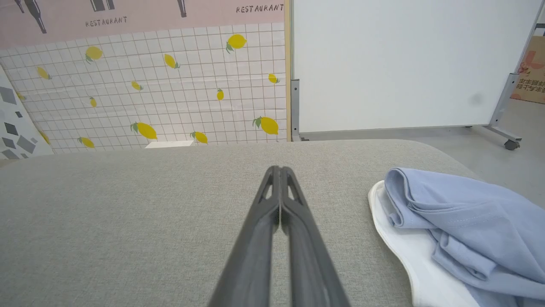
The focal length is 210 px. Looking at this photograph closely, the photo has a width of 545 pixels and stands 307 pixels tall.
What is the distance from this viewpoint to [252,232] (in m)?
0.068

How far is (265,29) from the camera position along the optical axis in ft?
2.614

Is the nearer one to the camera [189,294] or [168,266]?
[189,294]

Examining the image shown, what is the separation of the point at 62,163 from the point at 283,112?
2.490ft

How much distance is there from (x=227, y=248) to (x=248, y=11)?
823 mm

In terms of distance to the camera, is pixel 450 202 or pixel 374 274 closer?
pixel 374 274

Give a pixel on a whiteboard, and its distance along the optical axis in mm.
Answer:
[405, 64], 1002 mm

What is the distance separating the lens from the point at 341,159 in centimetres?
41.1

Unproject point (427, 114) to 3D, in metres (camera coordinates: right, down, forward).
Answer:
(0.842, -0.213, 1.130)

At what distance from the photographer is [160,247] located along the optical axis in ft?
0.814

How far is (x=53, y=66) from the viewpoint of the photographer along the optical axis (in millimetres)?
856

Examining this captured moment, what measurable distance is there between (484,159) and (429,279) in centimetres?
120.2

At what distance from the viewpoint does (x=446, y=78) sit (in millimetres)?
1035

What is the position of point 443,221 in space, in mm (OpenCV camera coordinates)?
(185, 74, 223)

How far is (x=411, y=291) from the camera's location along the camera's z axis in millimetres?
182

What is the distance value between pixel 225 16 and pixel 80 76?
0.693 meters

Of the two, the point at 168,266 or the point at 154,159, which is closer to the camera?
the point at 168,266

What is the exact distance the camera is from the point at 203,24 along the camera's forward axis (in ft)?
2.582
